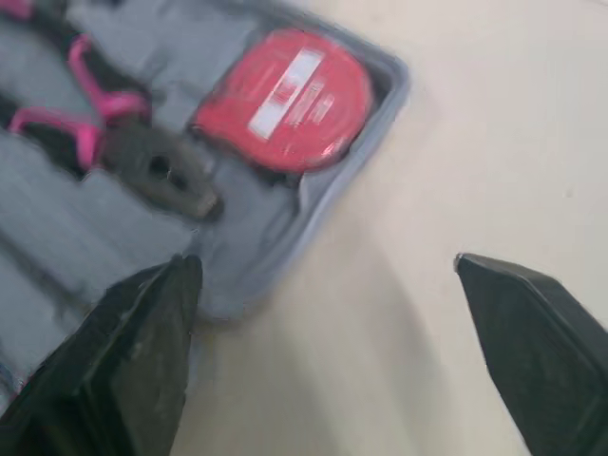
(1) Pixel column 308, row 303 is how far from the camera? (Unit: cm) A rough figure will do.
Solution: about 13 centimetres
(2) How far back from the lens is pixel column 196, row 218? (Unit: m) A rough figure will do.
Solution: about 0.14 metres
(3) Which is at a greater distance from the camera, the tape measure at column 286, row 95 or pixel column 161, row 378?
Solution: the tape measure at column 286, row 95
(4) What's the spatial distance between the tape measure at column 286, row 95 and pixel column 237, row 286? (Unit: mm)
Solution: about 70 millimetres
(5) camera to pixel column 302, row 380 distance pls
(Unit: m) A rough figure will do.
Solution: about 0.13 metres
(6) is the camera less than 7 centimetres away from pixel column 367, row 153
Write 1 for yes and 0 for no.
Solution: 0
